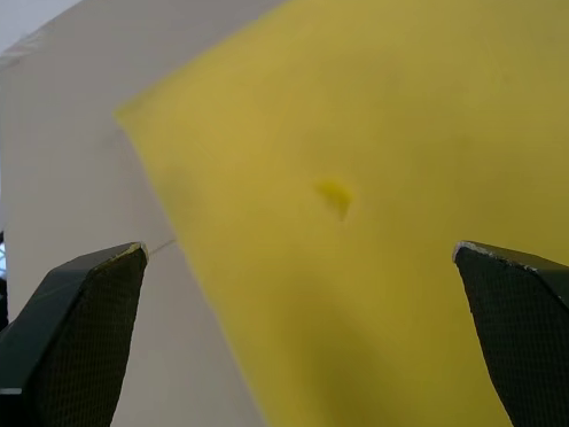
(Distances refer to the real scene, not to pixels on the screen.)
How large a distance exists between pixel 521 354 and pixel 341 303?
9.2 cm

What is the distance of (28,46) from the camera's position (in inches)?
18.31

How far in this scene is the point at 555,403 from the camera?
2.73 inches

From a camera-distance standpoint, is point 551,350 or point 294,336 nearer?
point 551,350

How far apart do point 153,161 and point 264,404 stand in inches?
6.28

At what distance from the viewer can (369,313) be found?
0.527 ft

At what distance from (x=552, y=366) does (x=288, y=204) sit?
14.4cm

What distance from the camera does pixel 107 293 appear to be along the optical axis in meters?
0.075

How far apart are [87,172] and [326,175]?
17.2 centimetres

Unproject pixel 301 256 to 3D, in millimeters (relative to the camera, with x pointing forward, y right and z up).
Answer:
(188, 6, -18)

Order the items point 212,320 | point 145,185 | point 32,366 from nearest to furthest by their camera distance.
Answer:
point 32,366
point 212,320
point 145,185

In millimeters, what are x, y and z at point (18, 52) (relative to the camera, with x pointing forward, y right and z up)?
(463, -287, 174)

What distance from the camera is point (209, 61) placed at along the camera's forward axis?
304 mm

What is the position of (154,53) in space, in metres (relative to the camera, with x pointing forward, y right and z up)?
(0.350, -0.104, 0.127)

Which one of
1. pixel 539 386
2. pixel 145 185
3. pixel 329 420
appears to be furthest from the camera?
pixel 145 185

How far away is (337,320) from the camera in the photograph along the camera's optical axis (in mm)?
164

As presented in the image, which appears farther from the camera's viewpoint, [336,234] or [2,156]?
[2,156]

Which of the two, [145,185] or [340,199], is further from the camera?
[145,185]

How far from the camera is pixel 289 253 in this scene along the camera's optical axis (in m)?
0.191

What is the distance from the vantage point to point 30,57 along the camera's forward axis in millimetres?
450

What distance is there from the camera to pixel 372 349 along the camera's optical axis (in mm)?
151

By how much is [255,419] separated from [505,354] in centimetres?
10.0

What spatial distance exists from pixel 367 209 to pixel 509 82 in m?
0.088
